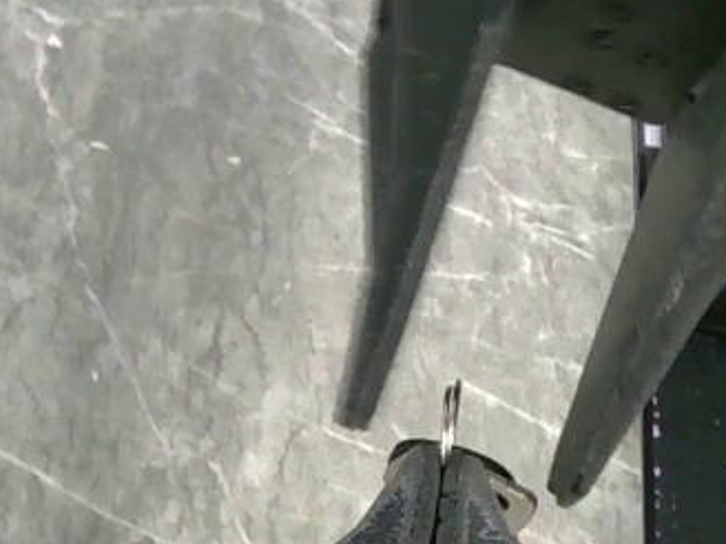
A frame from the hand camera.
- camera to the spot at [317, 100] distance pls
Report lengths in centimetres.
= 53.2
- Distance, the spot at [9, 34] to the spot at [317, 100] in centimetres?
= 16.5
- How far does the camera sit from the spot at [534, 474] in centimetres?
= 42.2
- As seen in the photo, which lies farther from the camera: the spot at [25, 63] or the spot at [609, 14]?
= spot at [25, 63]
